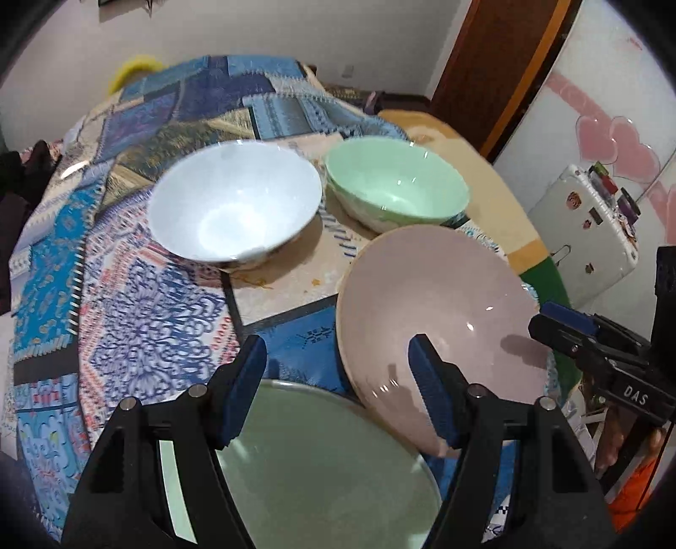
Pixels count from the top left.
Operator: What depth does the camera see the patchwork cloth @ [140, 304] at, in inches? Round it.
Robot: The distance from the camera to the patchwork cloth @ [140, 304] is 6in.
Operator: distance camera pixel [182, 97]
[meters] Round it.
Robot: The distance between the lens and pixel [182, 97] is 0.39m.
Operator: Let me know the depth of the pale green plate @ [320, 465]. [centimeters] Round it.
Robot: From the lens, the pale green plate @ [320, 465] is about 12cm away.
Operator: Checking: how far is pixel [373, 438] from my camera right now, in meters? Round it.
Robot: The camera sees pixel [373, 438] at a depth of 0.12m.
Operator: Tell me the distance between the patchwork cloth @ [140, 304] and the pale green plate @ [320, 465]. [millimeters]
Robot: Measured in 3D, the distance from the patchwork cloth @ [140, 304] to the pale green plate @ [320, 465] is 174mm.
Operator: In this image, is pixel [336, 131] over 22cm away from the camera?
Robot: Yes.
